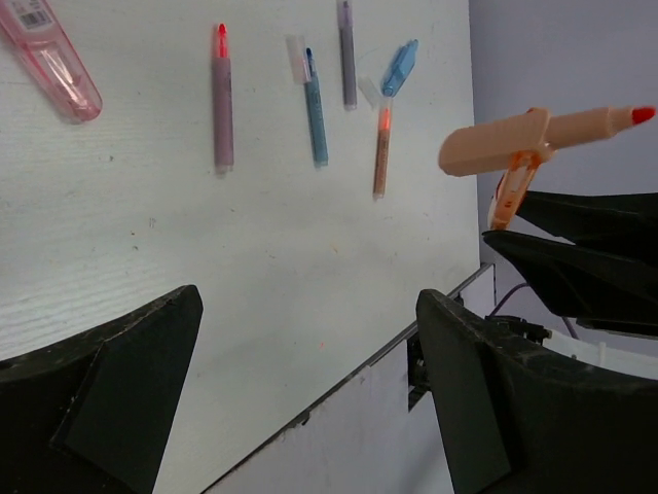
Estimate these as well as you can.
measured depth of the surface at [328, 470] ... 42 centimetres
measured distance the surface at [186, 263] to the surface at [328, 470] ... 28 centimetres
distance the surface at [563, 133] to the surface at [395, 20] ... 42 centimetres
